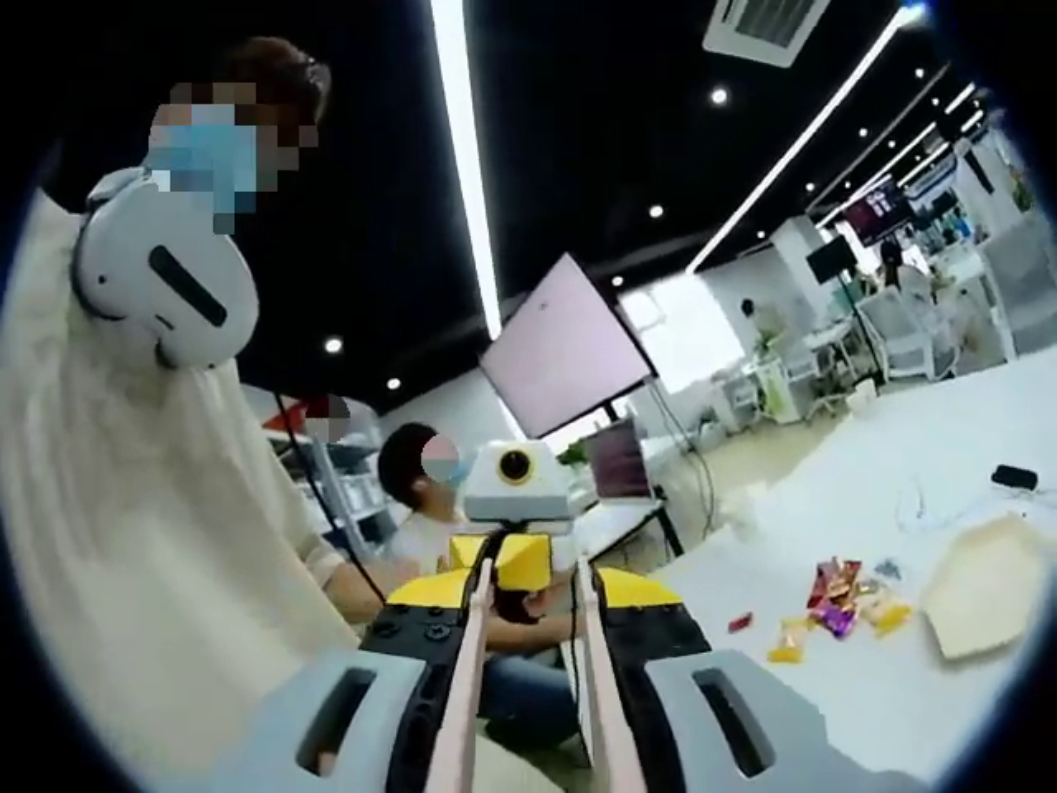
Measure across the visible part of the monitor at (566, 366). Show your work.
Actual size ≈ 34.6 cm
Opposite edges: (524, 304), (595, 408)
Apparent size = sqrt((595 - 524)^2 + (408 - 304)^2) = 126 px
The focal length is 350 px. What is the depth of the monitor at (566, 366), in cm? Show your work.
Depth = focal length * actual size / apparent size = 350 * 34.6 / 126 = 96.1 cm
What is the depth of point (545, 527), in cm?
23.3
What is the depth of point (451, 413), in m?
4.714
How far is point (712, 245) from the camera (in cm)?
423.4
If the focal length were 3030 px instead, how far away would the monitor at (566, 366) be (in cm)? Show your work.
Depth = focal length * actual size / apparent size = 3030 * 34.6 / 126 = 832.0 cm
